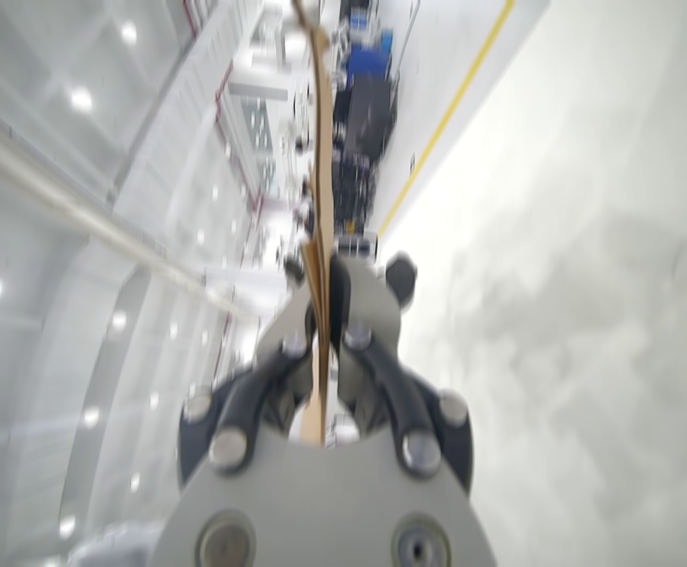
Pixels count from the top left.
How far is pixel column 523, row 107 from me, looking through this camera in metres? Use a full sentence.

The estimated depth of pixel column 523, row 107 from the camera is 0.27 m.

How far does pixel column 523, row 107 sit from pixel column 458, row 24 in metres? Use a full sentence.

A string stretched from pixel column 458, row 24 to pixel column 523, row 107 would measure 2.47 m.

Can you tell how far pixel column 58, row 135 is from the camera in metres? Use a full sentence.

The camera sees pixel column 58, row 135 at a depth of 2.90 m.

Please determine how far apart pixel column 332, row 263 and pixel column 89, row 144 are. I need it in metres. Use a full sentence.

Pixel column 332, row 263 and pixel column 89, row 144 are 5.07 m apart.

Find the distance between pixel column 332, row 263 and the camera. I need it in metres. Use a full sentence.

The image puts pixel column 332, row 263 at a depth of 0.11 m.

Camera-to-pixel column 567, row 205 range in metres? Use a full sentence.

Pixel column 567, row 205 has a depth from the camera of 0.21 m.

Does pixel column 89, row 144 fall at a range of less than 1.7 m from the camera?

no

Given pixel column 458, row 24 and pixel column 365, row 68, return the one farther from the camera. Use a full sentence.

Depth comparison of pixel column 458, row 24 and pixel column 365, row 68: the farther is pixel column 365, row 68.

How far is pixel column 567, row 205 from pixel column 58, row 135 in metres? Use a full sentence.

The estimated distance from pixel column 58, row 135 to pixel column 567, row 205 is 4.83 m.

